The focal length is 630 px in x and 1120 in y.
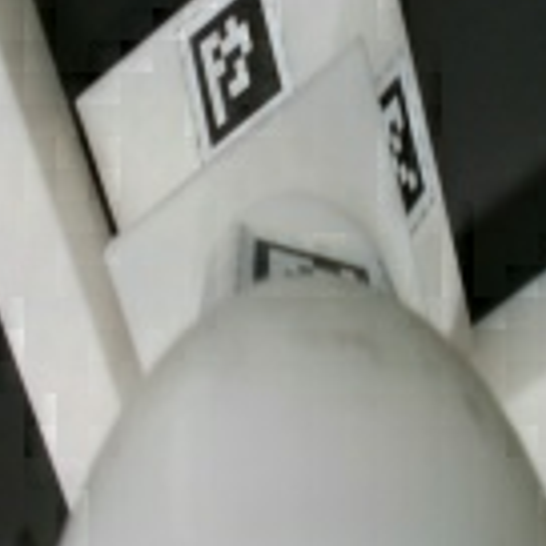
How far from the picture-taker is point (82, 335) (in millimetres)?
163

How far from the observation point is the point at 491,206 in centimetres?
18.9

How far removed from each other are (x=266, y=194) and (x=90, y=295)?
0.062m

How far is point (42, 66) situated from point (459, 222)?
12.2 cm

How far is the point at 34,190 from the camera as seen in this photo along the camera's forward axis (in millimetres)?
156

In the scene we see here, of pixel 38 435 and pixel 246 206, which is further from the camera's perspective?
pixel 38 435

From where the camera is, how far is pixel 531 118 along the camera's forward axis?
0.185 m

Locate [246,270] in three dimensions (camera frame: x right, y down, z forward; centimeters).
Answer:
(-0.4, 0.0, 10.6)

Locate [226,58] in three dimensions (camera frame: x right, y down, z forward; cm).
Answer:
(-1.2, -3.2, 16.7)

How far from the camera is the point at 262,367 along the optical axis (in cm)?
6.3

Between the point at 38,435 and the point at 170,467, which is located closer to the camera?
the point at 170,467

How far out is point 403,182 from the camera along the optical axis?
17.1 cm

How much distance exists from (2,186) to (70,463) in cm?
4.4

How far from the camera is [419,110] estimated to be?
0.571ft

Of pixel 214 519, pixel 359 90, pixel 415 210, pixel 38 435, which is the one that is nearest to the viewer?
pixel 214 519

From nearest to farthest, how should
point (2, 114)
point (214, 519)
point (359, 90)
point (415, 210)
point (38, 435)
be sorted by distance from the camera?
point (214, 519) → point (359, 90) → point (2, 114) → point (415, 210) → point (38, 435)

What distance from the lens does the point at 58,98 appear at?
17.6cm

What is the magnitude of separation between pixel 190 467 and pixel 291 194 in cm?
6.8

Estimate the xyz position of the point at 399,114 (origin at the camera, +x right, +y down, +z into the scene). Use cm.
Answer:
(3.4, -2.4, 17.0)

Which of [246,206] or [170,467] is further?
[246,206]

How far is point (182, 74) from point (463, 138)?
3.24 inches

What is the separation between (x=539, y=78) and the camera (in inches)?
7.18
